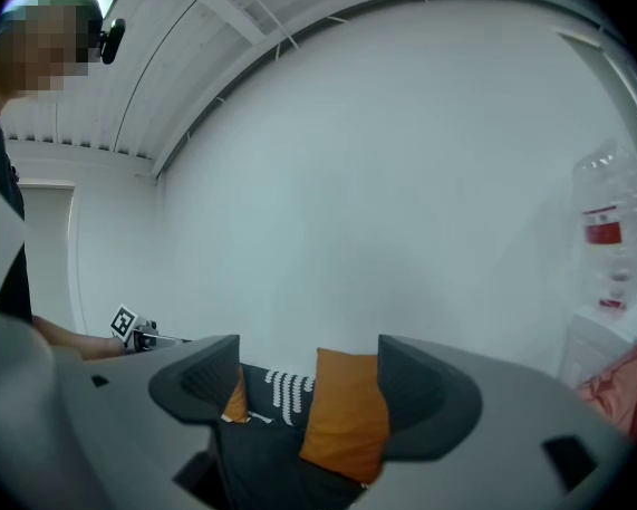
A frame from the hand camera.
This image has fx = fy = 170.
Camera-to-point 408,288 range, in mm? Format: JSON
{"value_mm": 559}
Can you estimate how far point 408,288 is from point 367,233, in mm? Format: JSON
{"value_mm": 247}
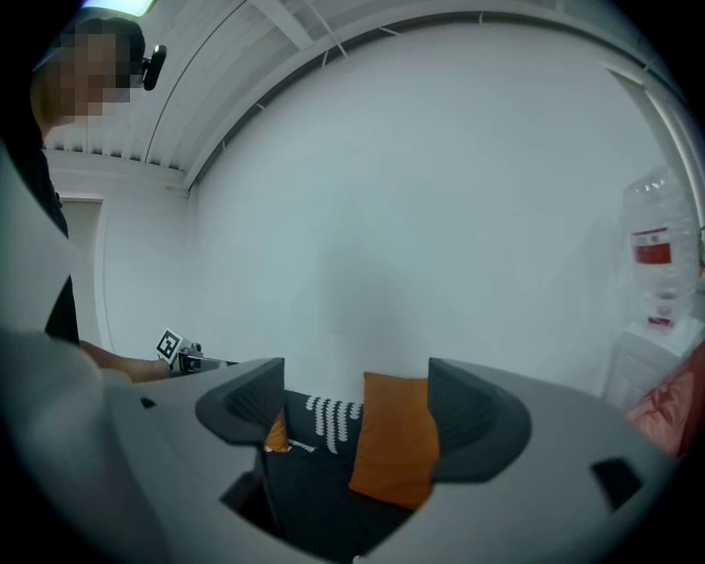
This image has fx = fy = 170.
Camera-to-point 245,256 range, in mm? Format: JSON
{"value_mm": 913}
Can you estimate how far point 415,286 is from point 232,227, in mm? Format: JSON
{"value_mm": 1182}
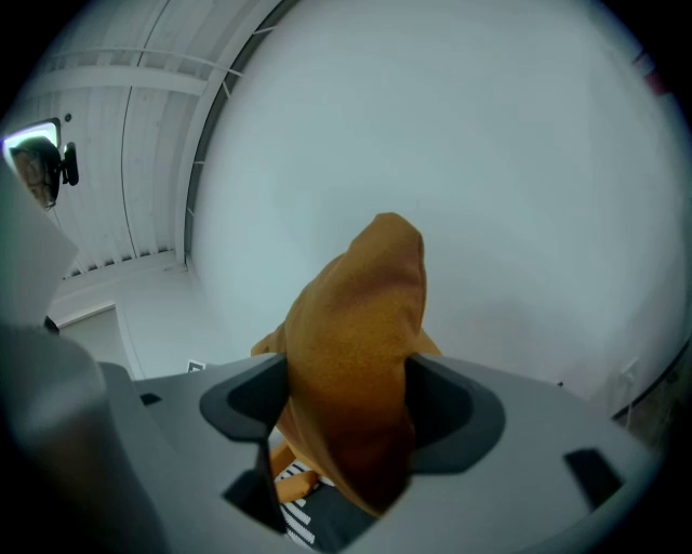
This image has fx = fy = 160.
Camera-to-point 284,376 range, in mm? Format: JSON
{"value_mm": 79}
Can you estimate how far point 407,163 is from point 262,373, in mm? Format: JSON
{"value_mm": 417}
